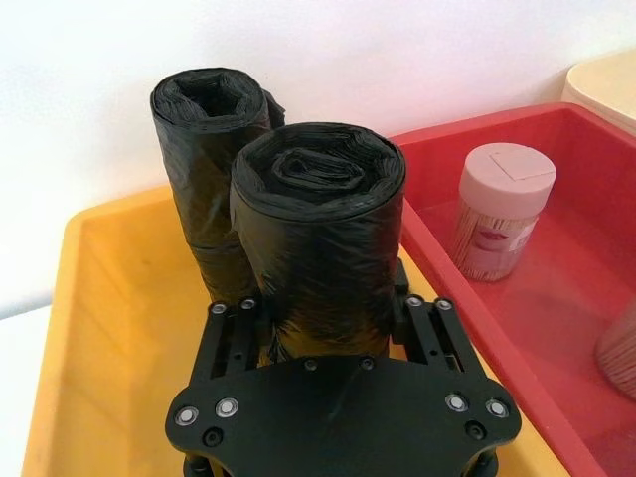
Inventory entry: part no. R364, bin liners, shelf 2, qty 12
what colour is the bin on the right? The bin on the right is red.
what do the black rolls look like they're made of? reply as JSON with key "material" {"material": "thin plastic film"}
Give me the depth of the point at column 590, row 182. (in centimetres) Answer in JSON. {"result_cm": 28.1}
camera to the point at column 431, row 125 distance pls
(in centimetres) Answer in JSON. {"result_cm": 32.7}
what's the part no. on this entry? R364
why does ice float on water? Ice floats because it is less dense than liquid water.
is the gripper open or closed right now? The gripper is open, with its fingers apart on either side of a roll.
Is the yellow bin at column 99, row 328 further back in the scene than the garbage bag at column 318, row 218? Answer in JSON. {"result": true}
